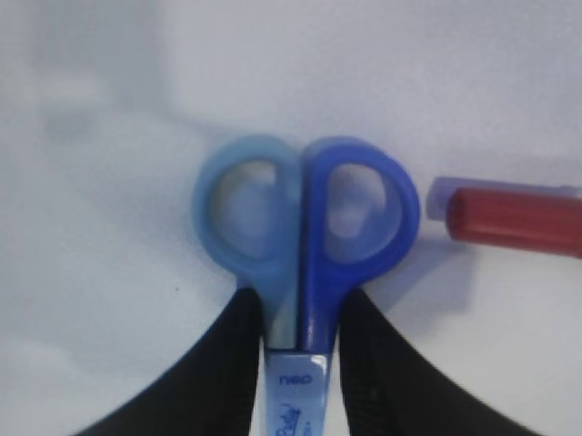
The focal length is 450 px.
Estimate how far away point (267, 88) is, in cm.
9.8
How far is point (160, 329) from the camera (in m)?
0.12
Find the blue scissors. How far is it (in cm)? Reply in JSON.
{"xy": [302, 267], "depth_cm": 10.8}
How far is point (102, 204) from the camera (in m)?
0.11
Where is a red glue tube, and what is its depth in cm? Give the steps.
Position in the image: (494, 217)
Edges: (512, 247), (519, 193)
Size in pixels = √((519 − 512)² + (247 − 193)²) = 54 px
True size ≈ 1.2 cm
Distance = focal length × true size ÷ size in pixels = 450 × 1.2 ÷ 54 = 10.0 cm
